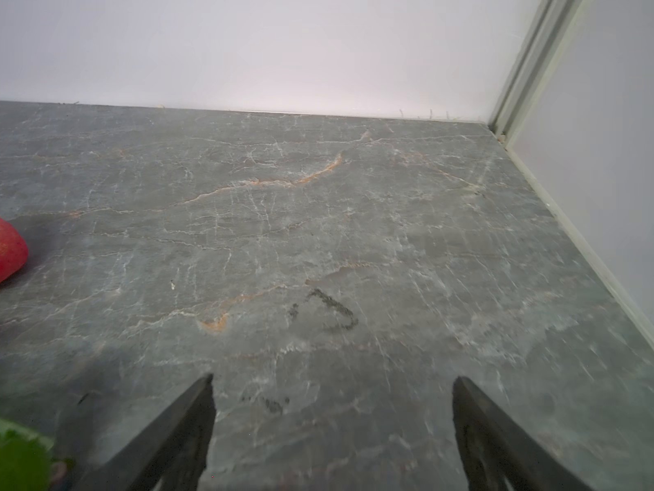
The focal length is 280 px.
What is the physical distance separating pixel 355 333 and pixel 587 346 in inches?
6.38

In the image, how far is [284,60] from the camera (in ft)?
1.234

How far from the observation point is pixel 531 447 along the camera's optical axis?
0.065 metres

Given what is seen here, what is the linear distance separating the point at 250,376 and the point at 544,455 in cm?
14.8

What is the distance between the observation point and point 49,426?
15.3cm

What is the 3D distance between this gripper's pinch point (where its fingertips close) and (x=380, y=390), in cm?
8.8

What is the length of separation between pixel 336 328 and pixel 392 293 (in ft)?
0.170

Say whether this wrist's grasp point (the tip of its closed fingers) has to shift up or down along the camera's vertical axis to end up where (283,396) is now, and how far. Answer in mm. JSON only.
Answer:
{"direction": "down", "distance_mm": 35}

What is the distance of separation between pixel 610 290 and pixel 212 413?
29.7 centimetres

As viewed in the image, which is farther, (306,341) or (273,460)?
(306,341)

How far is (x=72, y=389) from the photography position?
6.48 inches

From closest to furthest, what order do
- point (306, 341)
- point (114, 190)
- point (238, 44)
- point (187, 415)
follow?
point (187, 415), point (306, 341), point (114, 190), point (238, 44)

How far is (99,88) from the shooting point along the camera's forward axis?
391mm

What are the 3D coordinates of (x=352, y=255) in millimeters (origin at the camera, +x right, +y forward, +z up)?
(22, 234, -7)

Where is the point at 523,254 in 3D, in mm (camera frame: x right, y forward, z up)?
(174, 242, -7)

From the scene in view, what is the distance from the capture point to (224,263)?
22.4cm

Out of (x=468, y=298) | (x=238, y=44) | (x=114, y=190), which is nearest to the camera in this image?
(x=468, y=298)

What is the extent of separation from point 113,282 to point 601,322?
36.6cm

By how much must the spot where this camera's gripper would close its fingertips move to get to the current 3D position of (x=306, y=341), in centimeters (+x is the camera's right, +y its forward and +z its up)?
(-1.4, 9.1, -1.2)

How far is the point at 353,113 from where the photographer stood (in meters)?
0.423

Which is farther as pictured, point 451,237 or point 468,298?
point 451,237

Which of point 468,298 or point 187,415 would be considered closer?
point 187,415

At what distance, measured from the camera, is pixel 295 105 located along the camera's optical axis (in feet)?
1.352

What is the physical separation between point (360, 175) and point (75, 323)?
0.268 m

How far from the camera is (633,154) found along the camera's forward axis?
9.79 inches

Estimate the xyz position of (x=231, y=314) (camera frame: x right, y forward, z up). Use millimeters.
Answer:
(-67, 197, -45)

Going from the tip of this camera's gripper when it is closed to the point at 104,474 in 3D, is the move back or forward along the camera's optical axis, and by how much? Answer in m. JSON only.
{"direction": "back", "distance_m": 0.037}
